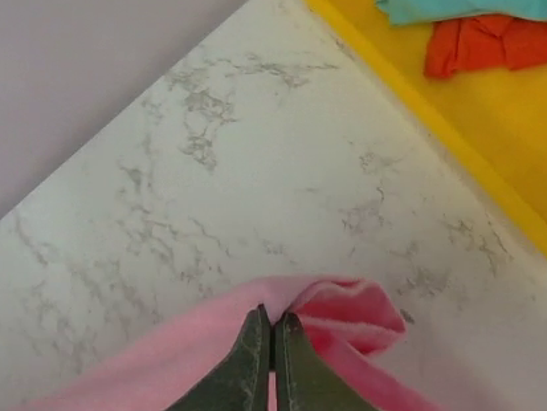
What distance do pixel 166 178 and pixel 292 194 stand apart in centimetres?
14.2

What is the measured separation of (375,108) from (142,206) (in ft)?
0.800

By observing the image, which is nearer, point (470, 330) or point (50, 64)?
point (470, 330)

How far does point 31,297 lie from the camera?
558 mm

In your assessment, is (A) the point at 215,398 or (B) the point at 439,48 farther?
(B) the point at 439,48

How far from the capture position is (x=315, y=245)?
0.410m

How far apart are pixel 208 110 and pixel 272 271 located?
17.8cm

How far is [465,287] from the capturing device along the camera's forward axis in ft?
1.134

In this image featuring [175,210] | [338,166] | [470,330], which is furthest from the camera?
[175,210]

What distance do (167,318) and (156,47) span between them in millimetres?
270

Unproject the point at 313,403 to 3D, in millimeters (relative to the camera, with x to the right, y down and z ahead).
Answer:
(6, 32, 81)

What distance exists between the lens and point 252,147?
46.9cm

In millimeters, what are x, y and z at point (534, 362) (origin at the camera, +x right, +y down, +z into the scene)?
(163, 98, 312)

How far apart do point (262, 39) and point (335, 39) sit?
77 millimetres

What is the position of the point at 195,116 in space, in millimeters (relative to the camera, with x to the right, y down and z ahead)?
(-76, -86, 514)

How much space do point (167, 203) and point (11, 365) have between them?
0.832 ft

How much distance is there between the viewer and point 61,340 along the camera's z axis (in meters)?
0.518

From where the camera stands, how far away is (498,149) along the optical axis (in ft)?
1.181

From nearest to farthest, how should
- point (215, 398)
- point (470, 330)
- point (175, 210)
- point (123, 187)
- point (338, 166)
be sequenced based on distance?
point (215, 398) < point (470, 330) < point (338, 166) < point (175, 210) < point (123, 187)

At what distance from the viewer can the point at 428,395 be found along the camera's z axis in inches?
13.22

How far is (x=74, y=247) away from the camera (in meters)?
0.546

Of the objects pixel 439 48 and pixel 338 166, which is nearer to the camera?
pixel 439 48

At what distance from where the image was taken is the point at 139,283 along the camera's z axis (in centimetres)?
48.8
